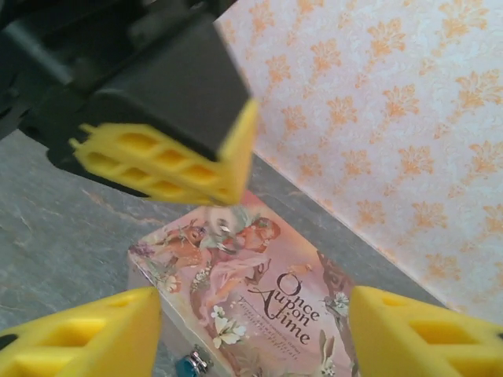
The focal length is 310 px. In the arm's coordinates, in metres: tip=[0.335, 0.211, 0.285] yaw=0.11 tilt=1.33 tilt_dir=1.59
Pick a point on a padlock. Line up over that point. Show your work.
Padlock: pixel (189, 365)
Going straight down, the gripper lands: below the picture
Error right in the picture ≈ 0.015 m
Error up in the picture ≈ 0.054 m
Picture right, in the arm's axes = (cos(yaw), sin(yaw)) = (cos(0.11), sin(0.11)) = (0.994, 0.110)
Picture up, in the arm's axes = (-sin(yaw), cos(yaw)) = (-0.110, 0.994)
Move = error right · picture right + error up · picture up = 0.015 · (0.994, 0.110) + 0.054 · (-0.110, 0.994) = (0.009, 0.055) m
New position = tip + move = (0.335, 0.211) + (0.009, 0.055) = (0.344, 0.266) m
Distance to move = √(0.009² + 0.055²) = 0.056 m
Lined up already (within 0.02 m)? 0.056 ≥ 0.02, so no
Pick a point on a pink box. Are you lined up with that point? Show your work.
Pink box: pixel (243, 315)
Going straight down, the gripper lands: below the picture
Error right in the picture ≈ 0.053 m
Error up in the picture ≈ 0.090 m
Picture right, in the arm's axes = (cos(yaw), sin(yaw)) = (cos(0.11), sin(0.11)) = (0.994, 0.110)
Picture up, in the arm's axes = (-sin(yaw), cos(yaw)) = (-0.110, 0.994)
Move = error right · picture right + error up · picture up = 0.053 · (0.994, 0.110) + 0.090 · (-0.110, 0.994) = (0.043, 0.095) m
New position = tip + move = (0.335, 0.211) + (0.043, 0.095) = (0.378, 0.306) m
Distance to move = √(0.043² + 0.095²) = 0.104 m
Lined up (within 0.02 m)? 0.104 ≥ 0.02, so no
